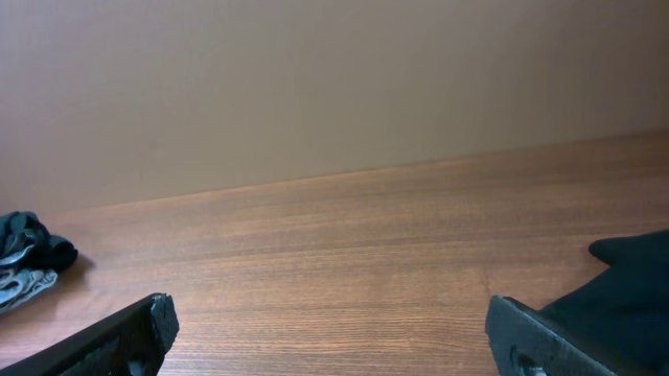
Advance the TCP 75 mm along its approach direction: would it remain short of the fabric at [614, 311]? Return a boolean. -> True
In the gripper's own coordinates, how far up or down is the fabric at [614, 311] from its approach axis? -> 4.7 in down.
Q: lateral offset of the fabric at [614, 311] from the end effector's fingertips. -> 8.3 in to the right.
